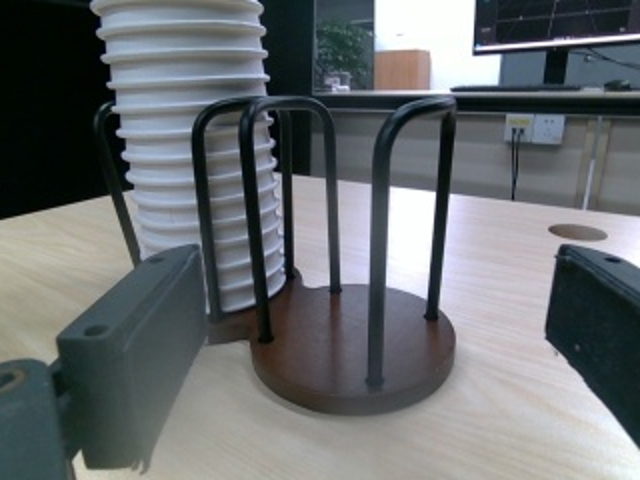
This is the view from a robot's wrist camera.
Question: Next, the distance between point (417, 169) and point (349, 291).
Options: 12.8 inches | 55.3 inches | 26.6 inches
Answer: 55.3 inches

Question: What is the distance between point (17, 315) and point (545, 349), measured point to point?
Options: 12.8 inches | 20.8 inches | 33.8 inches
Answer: 12.8 inches

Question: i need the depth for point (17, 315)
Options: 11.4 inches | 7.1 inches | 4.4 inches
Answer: 11.4 inches

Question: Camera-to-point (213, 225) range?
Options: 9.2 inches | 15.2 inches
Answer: 9.2 inches

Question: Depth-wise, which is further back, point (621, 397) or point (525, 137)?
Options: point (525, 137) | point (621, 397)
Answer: point (525, 137)

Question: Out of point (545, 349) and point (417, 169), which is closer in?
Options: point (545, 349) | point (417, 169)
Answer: point (545, 349)

